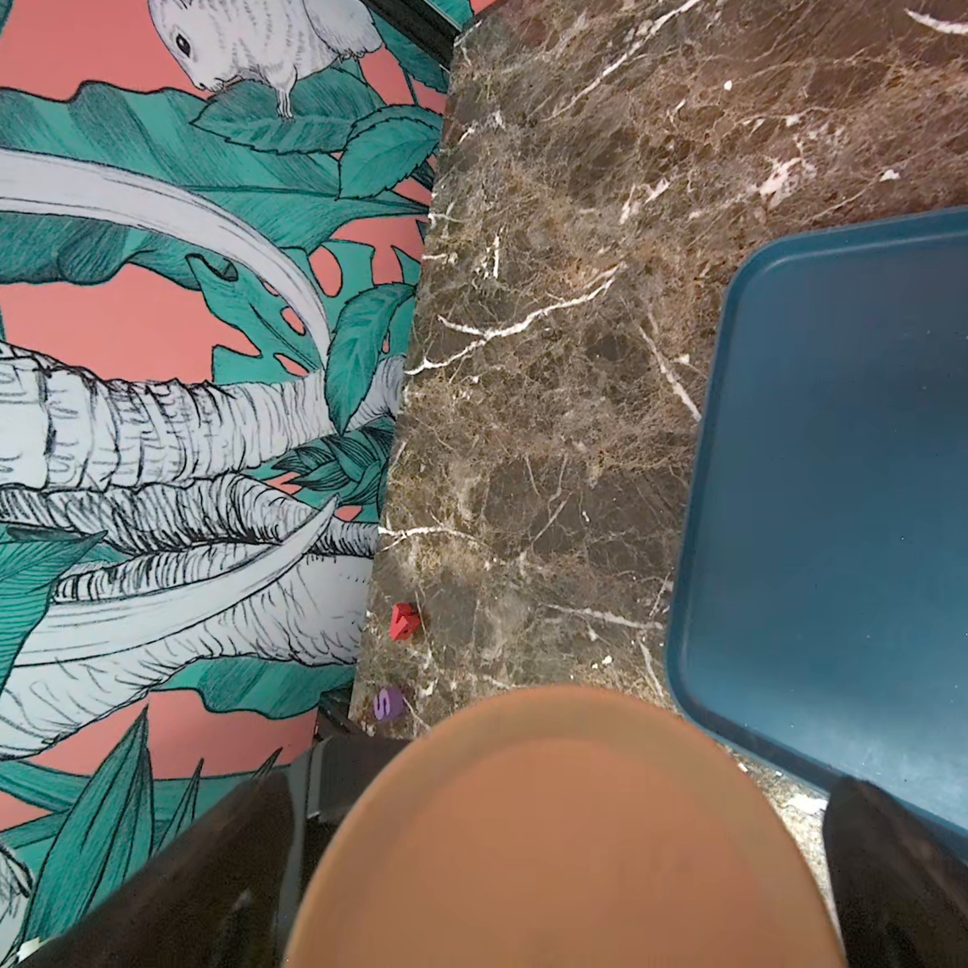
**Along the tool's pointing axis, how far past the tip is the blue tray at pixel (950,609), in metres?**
0.146

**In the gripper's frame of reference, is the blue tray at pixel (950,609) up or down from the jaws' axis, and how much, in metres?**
0.080 down

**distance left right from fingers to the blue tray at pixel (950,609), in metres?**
0.179 right

